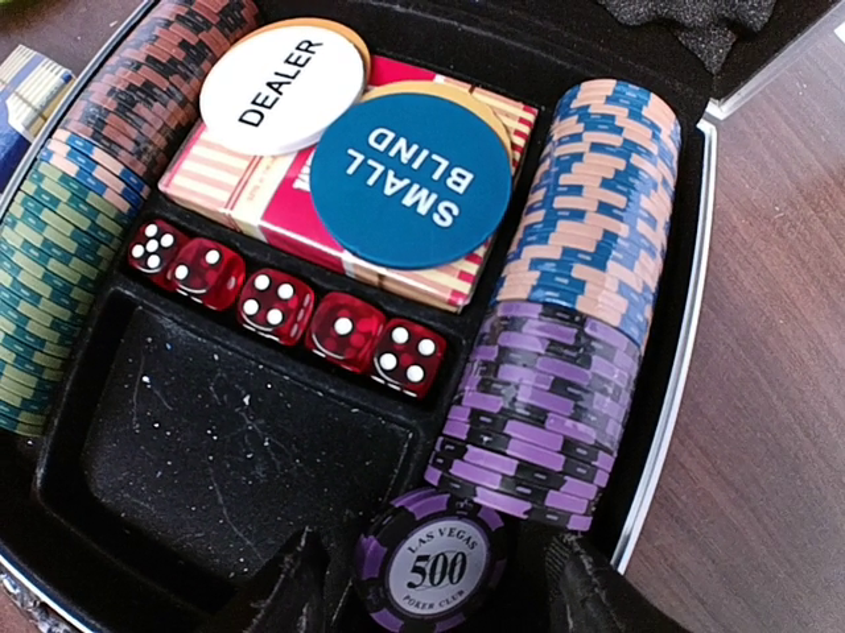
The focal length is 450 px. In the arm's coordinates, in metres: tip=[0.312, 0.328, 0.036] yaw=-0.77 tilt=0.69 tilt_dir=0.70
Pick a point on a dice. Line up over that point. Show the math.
Dice: at (277, 302)
Going straight down, the gripper lands at: (436, 552)
Error right in the image ≈ -0.038 m
Error up in the image ≈ 0.059 m
Image right, in the arm's axes = (cos(yaw), sin(yaw)) = (cos(-0.77), sin(-0.77)) = (0.718, -0.696)
Image up, in the arm's axes = (-sin(yaw), cos(yaw)) = (0.696, 0.718)
Move = error right × image right + error up × image up = -0.038 × (0.718, -0.696) + 0.059 × (0.696, 0.718) = (0.014, 0.069) m
Target = tip + move = (0.312, 0.328) + (0.014, 0.069) = (0.326, 0.397) m
Distance to move = √(0.014² + 0.069²) = 0.070 m
Lined up already (within 0.02 m)? 0.070 ≥ 0.02, so no
